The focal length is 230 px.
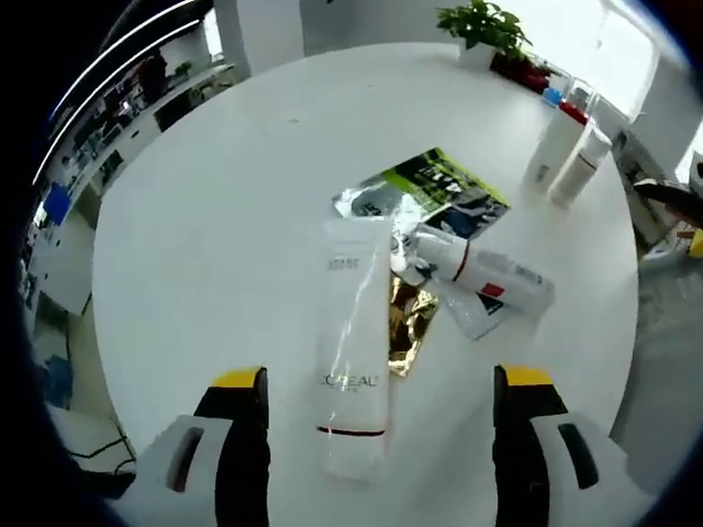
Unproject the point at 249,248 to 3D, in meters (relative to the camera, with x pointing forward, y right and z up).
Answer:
(0.197, -0.117, 0.021)

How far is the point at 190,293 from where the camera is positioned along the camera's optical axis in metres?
0.175

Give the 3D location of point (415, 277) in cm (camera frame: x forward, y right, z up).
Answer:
(18.4, 3.3, -0.5)

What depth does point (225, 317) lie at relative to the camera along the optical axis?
0.167 m

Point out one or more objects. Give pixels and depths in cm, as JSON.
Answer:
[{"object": "tube", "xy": [354, 342], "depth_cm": 13.6}, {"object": "table", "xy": [220, 221], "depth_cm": 21.3}]

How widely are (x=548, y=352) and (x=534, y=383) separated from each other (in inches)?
4.47

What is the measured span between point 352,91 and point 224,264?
40.6cm

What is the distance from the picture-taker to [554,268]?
190 millimetres

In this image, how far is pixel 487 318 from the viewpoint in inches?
6.52

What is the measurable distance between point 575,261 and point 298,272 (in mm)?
294

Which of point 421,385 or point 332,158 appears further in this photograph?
point 332,158

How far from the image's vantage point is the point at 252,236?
20.3cm

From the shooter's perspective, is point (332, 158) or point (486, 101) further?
point (486, 101)

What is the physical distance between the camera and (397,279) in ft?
0.598

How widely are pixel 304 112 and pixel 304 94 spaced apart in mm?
108

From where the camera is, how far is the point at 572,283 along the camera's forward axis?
0.182 meters

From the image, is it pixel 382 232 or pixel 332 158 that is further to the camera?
pixel 332 158

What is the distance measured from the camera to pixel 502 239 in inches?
8.02
